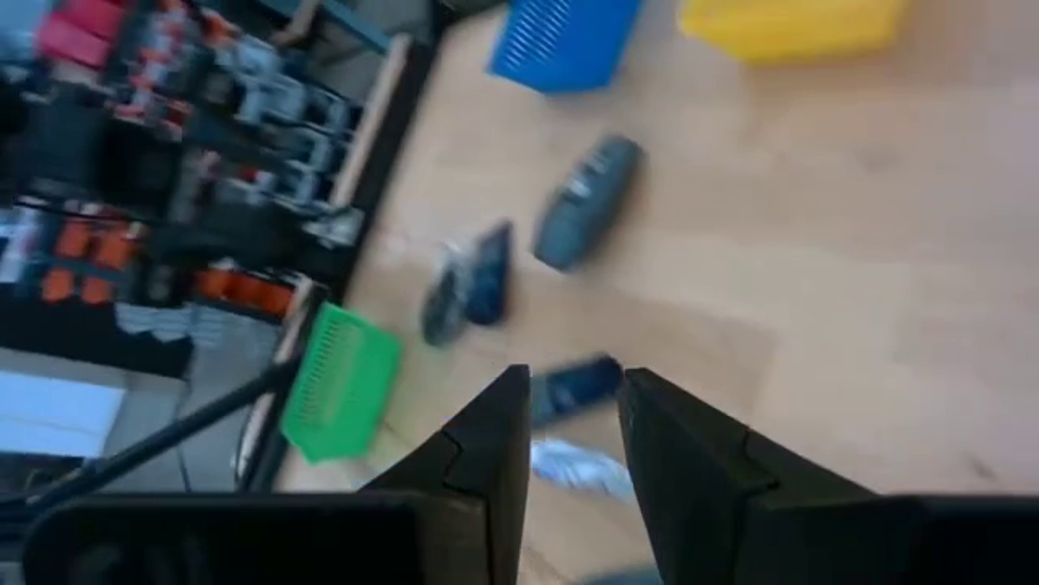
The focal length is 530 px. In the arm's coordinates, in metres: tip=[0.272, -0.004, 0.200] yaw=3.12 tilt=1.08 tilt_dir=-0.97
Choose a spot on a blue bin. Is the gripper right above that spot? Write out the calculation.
Blue bin: pixel (575, 64)
Where the gripper would land: (880, 468)
Error right in the image ≈ -0.124 m
Error up in the image ≈ 0.318 m
Image right, in the arm's axes = (cos(yaw), sin(yaw)) = (cos(3.12), sin(3.12)) = (-1.000, 0.022)
Image up, in the arm's axes = (-sin(yaw), cos(yaw)) = (-0.022, -1.000)
Move = error right · image right + error up · image up = -0.124 · (-1.000, 0.022) + 0.318 · (-0.022, -1.000) = (0.117, -0.321) m
New position = tip + move = (0.272, -0.004) + (0.117, -0.321) = (0.389, -0.325) m
Distance to move = √(0.117² + (-0.321)²) = 0.342 m
Lined up (within 0.02 m)? 0.342 ≥ 0.02, so no
